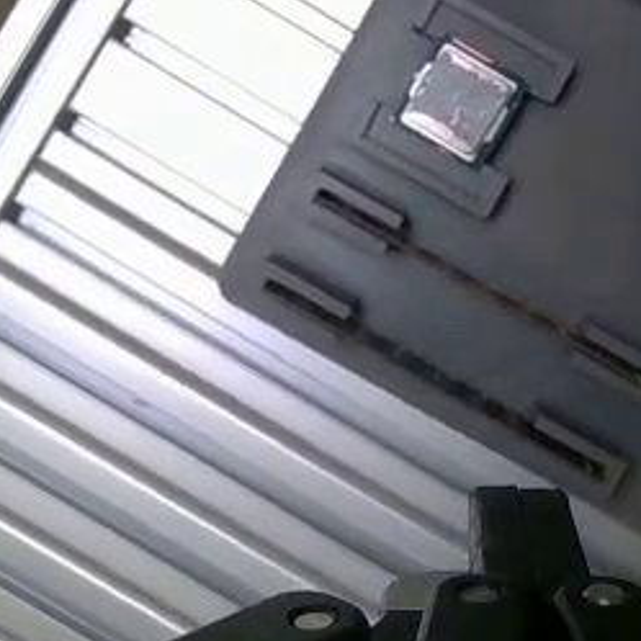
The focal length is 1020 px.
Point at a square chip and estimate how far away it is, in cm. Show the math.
Position in the image: (459, 99)
Edges: (414, 75), (503, 127)
Size in the image = sqrt((503 - 414)^2 + (127 - 75)^2) = 103 px
Real size: about 3.6 cm
Depth = focal length * real size / size in the image = 1020 * 3.6 / 103 = 35.7 cm
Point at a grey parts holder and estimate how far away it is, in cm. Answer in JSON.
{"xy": [552, 292], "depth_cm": 37.0}
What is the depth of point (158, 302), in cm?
37.6
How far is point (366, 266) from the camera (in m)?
0.368
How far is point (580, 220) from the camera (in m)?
0.370
